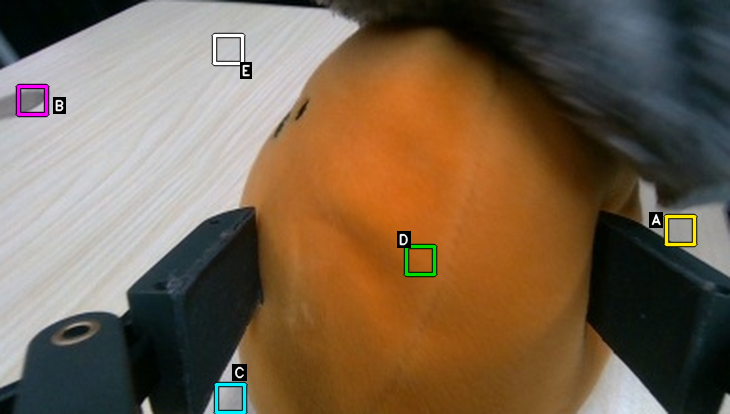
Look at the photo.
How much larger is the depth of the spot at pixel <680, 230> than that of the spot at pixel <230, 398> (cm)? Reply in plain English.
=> The spot at pixel <680, 230> is 3.6 cm farther back.
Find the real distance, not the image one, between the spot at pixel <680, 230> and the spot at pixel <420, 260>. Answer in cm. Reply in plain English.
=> I get 19.9 cm.
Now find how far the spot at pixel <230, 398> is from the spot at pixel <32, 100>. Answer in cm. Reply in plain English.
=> About 34.5 cm, straight-line.
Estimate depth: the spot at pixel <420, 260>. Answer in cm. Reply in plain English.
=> Estimated at 6.6 cm.
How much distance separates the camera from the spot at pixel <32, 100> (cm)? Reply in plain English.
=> Somewhere near 35.6 cm.
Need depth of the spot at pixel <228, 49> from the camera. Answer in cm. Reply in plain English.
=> Looks like 39.4 cm.
